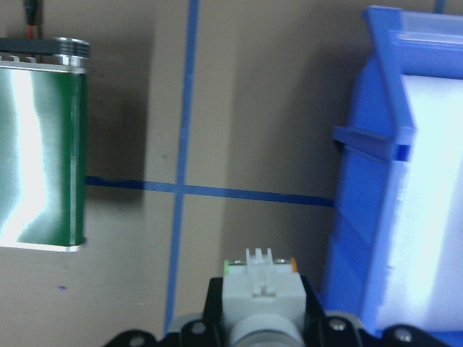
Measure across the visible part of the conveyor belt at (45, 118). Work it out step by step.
Actual span ≈ 17.9 cm
Endpoints: (45, 40), (45, 249)
Span in pixels = 249 - 40 = 209 px
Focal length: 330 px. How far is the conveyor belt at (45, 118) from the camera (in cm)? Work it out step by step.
Depth = focal length × actual span / span in pixels = 330 × 17.9 / 209 = 28.3 cm
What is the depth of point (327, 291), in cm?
36.3
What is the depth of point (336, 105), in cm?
34.5
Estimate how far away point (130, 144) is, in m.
0.35
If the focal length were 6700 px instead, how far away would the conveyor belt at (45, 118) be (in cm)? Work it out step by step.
Depth = focal length × actual span / span in pixels = 6700 × 17.9 / 209 = 573.8 cm
